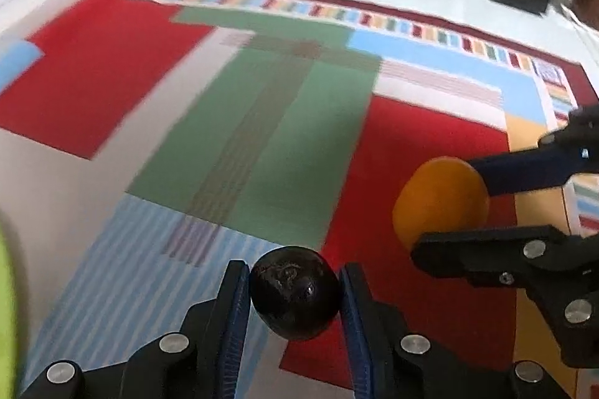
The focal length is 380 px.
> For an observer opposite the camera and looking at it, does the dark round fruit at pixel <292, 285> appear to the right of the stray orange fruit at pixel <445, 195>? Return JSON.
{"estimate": "yes"}
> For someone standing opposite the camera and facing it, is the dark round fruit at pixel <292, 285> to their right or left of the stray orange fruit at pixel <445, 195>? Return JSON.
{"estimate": "right"}
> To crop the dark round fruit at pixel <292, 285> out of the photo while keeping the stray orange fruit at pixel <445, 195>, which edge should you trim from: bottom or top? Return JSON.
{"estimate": "bottom"}
